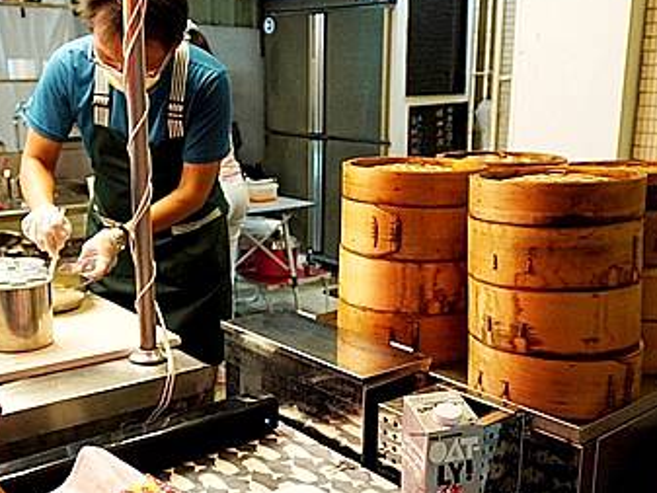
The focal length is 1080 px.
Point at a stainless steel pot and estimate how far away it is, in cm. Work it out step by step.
Location: (16, 304)
Endpoints: (12, 258), (20, 351)
Apparent size = sqrt((20 - 12)^2 + (351 - 258)^2) = 93 px
True size: about 18.8 cm
Distance from the camera = focal length * true size / apparent size = 1080 * 18.8 / 93 = 218.3 cm
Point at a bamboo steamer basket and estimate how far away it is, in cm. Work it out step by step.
Location: (558, 195)
Endpoints: (470, 197), (644, 195)
Apparent size = sqrt((644 - 470)^2 + (197 - 195)^2) = 174 px
True size: about 30.4 cm
Distance from the camera = focal length * true size / apparent size = 1080 * 30.4 / 174 = 188.7 cm
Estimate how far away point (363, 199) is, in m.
2.170
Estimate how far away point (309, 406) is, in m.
2.098
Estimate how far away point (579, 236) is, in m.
1.880
